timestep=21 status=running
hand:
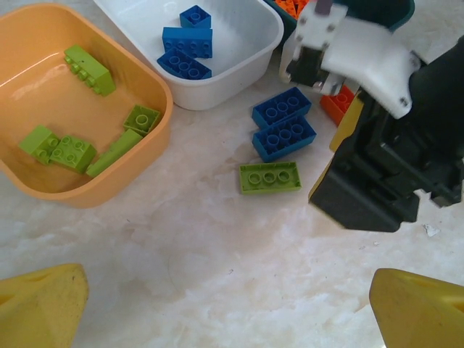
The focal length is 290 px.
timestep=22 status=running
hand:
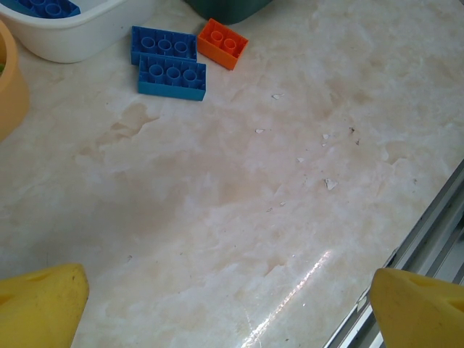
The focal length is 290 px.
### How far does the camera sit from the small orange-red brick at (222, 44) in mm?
303 mm

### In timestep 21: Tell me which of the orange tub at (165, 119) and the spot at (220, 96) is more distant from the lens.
the spot at (220, 96)

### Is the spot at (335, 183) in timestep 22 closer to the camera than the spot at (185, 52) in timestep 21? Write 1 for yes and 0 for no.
1

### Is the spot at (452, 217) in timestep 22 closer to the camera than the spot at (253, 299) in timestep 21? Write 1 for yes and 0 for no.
0

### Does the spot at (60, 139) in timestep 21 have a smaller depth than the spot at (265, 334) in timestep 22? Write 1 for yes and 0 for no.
0

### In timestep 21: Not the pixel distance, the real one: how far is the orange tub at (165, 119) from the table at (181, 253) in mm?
131 mm

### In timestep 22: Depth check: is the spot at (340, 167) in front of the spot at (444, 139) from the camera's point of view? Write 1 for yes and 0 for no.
1

